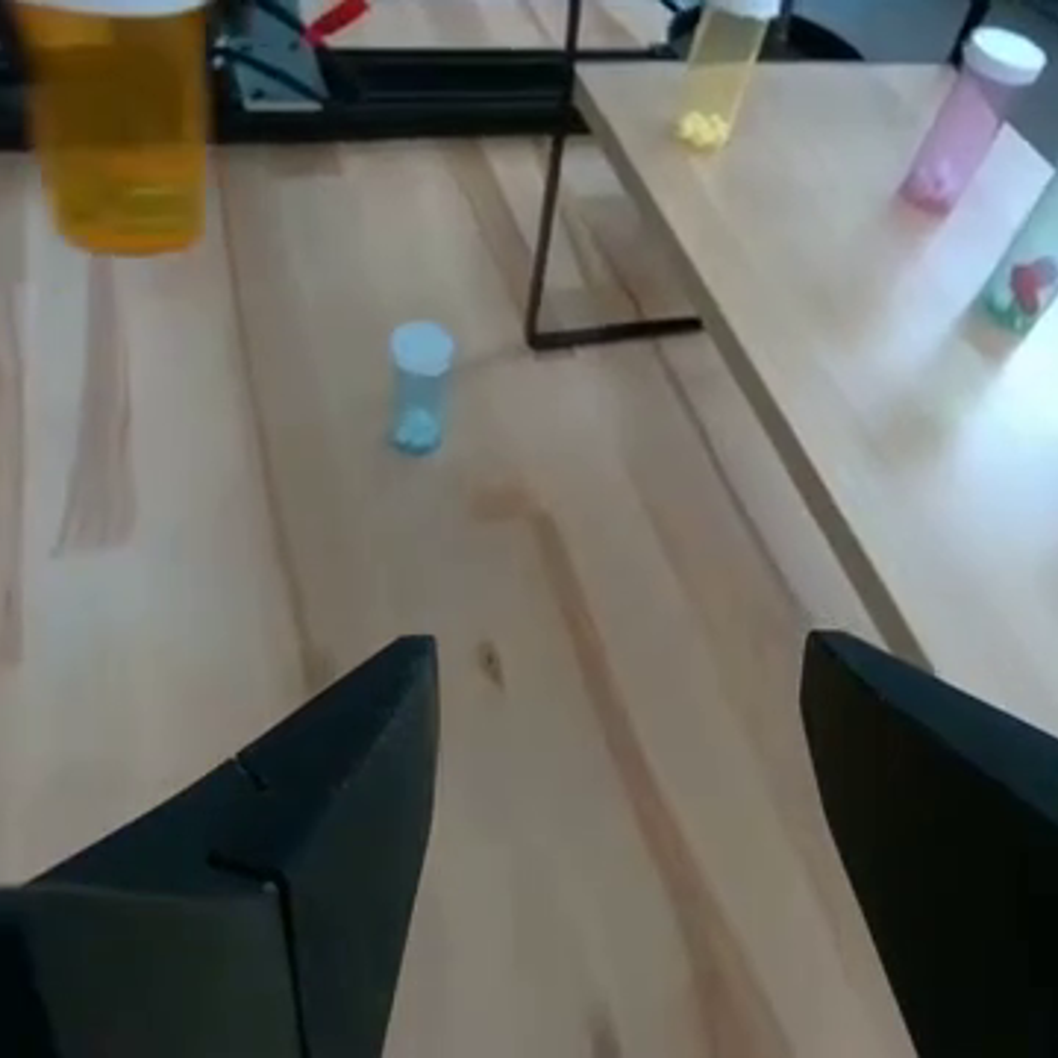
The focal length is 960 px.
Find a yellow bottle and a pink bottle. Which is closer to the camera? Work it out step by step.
Yellow bottle: at (119, 48), depth: about 20.4 cm
Pink bottle: at (1006, 60), depth: about 32.6 cm
Comparison: 20.4 < 32.6
Answer: yellow bottle
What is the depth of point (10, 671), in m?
0.352
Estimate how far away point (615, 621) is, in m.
0.408
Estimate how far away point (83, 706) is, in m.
0.349
